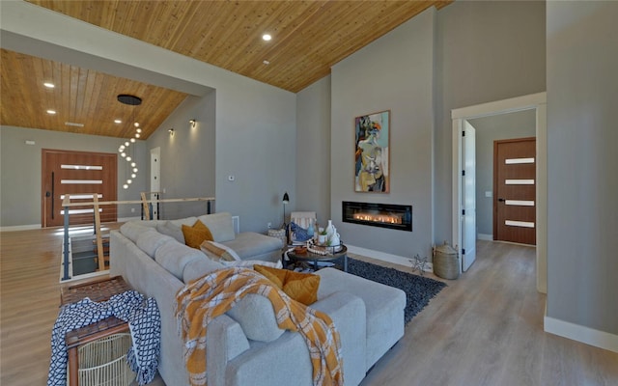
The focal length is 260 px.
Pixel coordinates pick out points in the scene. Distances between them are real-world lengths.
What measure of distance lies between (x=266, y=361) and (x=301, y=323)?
0.23m

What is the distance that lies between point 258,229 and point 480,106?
4484 mm

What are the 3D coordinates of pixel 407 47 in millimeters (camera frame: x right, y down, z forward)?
(1575, -2312, 4059)

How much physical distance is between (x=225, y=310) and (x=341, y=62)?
499 cm

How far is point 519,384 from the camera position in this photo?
1.69m

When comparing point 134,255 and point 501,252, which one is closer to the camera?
point 134,255

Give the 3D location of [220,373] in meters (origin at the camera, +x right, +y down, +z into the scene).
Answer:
(-0.36, 0.75, 1.05)

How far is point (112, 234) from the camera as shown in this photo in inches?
120

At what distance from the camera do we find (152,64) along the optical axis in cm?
399

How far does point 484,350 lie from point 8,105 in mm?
9281

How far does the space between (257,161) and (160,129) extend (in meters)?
4.26

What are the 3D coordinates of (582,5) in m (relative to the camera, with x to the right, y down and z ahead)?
(2.28, -1.57, 2.13)

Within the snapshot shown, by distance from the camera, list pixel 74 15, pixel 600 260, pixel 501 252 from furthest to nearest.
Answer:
pixel 501 252
pixel 74 15
pixel 600 260

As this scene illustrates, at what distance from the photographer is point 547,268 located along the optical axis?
230 cm

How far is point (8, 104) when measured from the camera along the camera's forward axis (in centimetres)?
552

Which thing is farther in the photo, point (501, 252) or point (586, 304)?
point (501, 252)

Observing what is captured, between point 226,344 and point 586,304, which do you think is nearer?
point 226,344

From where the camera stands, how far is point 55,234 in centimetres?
648

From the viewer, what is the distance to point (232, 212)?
201 inches

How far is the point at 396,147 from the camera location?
4.21 m

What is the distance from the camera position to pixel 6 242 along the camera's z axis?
5488 mm

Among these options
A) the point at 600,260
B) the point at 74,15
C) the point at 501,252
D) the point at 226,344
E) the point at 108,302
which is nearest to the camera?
the point at 226,344

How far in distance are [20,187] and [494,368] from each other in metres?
10.6
